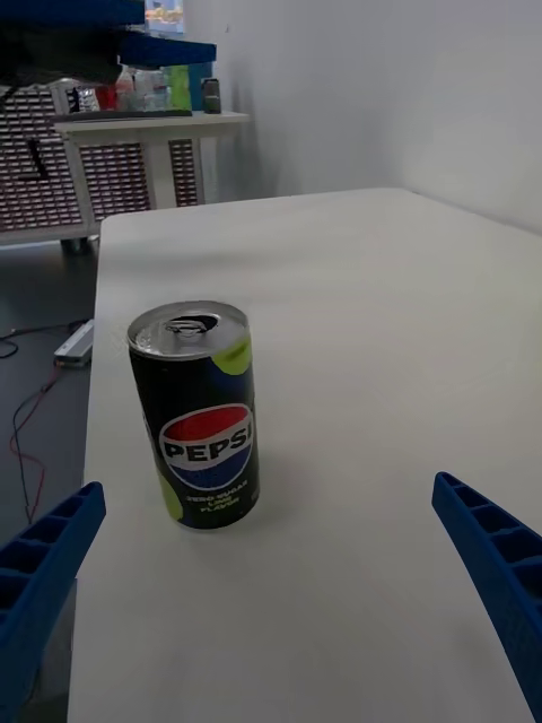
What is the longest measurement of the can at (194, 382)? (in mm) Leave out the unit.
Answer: 109
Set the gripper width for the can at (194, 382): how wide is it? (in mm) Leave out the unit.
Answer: 47
